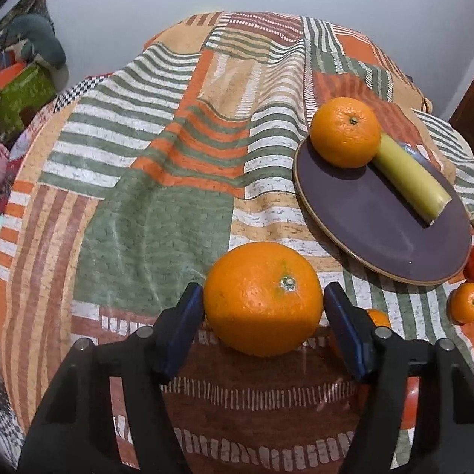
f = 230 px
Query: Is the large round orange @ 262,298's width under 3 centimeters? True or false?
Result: False
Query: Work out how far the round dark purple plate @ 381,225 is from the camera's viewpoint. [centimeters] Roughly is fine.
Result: 18 centimeters or so.
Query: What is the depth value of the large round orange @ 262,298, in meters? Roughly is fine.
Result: 0.09 meters or so.
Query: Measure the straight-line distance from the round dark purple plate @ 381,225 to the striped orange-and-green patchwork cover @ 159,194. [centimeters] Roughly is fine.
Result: I get 18 centimeters.
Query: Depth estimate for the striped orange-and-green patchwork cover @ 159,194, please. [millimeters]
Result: It's roughly 162 millimeters from the lens.
